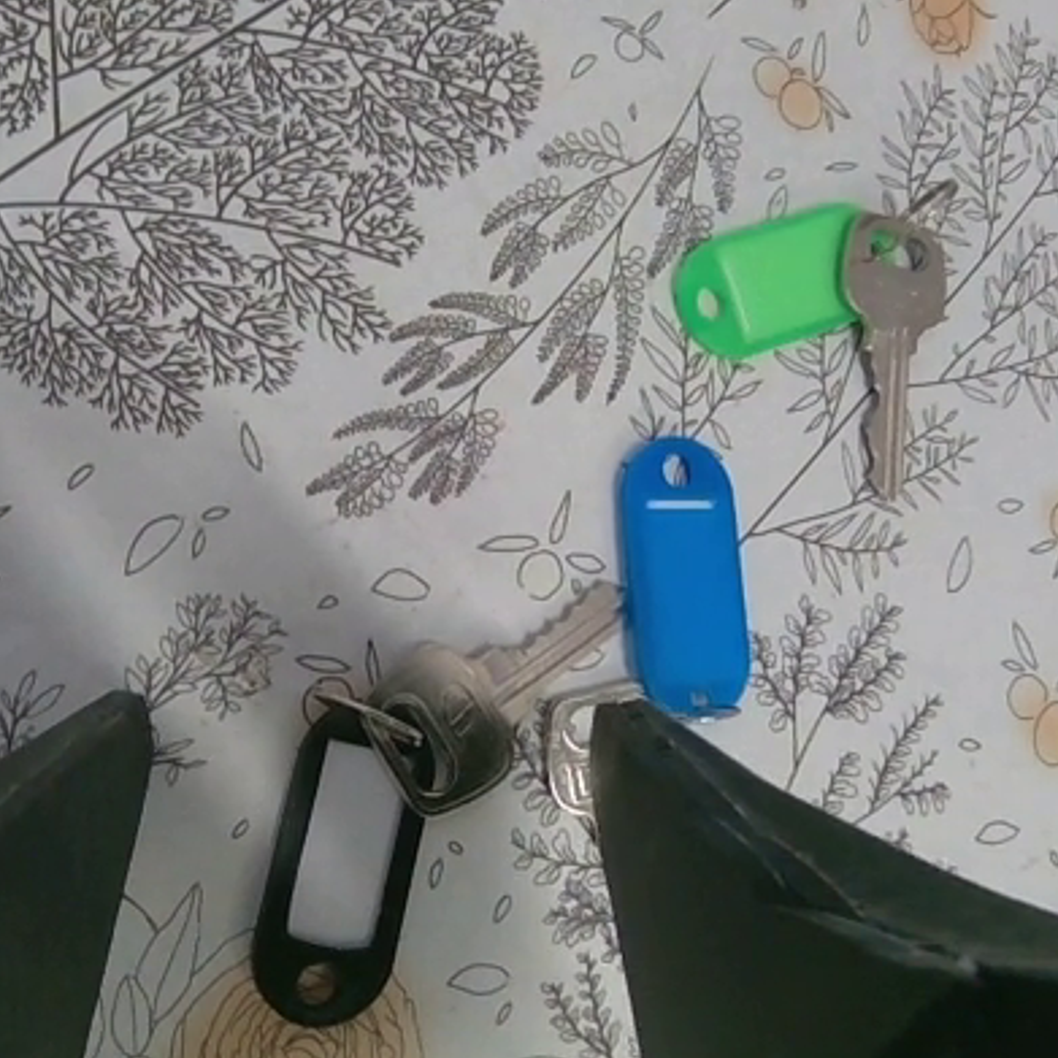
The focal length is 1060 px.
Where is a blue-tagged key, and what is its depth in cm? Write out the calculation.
Position in the image: (683, 572)
Edge pixels: (621, 582), (742, 571)
Span in pixels = sqrt((742 - 621)**2 + (582 - 571)**2) = 121 px
True span ~ 2.1 cm
Distance = focal length * true span / span in pixels = 1060 * 2.1 / 121 = 18.4 cm
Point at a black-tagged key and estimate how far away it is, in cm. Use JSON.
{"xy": [339, 842], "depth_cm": 15.8}
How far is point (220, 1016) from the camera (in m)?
0.153
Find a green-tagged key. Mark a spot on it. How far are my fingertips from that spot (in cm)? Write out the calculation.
Where the fingertips would meet: pixel (364, 722), depth ~ 14.9 cm
Green-tagged key: pixel (772, 282), depth ~ 19.0 cm
Forward = object depth - fingertip depth = 19.0 - 14.9 = 4.1 cm
Right of the fingertips ~ 7.3 cm
Down from the fingertips ~ -7.4 cm
Total distance = sqrt(forward**2 + right**2 + down**2) = sqrt(4.1**2 + 7.3**2 + (-7.4)**2) = 11.2 cm
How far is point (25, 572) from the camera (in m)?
0.149
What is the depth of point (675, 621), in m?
0.174
